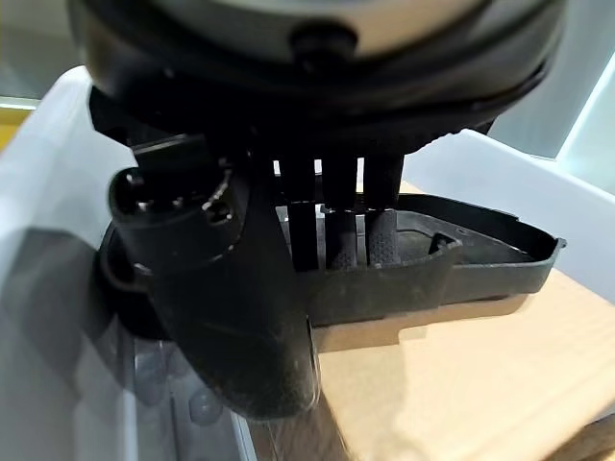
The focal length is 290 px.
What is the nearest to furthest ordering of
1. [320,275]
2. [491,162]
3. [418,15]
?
1. [418,15]
2. [320,275]
3. [491,162]

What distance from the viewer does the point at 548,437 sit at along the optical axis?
10.4cm

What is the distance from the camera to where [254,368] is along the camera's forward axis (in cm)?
7.3

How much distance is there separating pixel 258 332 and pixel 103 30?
6.3cm

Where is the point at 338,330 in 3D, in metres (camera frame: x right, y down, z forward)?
(0.012, 0.036, 0.115)

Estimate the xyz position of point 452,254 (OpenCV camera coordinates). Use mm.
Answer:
(50, 5, 102)

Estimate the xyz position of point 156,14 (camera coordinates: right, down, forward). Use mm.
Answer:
(-22, -33, 42)

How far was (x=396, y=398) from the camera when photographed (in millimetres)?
101

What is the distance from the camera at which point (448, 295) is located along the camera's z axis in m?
0.12

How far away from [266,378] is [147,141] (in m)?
0.06

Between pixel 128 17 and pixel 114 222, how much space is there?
34mm

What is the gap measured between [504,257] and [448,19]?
15.6 centimetres

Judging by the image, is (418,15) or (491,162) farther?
(491,162)

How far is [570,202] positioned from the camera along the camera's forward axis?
25.1cm

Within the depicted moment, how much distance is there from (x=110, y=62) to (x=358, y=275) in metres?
0.07

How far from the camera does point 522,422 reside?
0.348 feet

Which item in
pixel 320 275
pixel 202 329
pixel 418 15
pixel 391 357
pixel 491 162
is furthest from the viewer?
pixel 491 162

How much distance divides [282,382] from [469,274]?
87mm

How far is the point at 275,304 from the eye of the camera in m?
0.07

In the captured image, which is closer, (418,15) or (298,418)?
(418,15)

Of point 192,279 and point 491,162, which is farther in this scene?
point 491,162

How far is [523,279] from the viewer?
0.13 meters

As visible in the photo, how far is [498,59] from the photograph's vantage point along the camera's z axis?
0.05 m
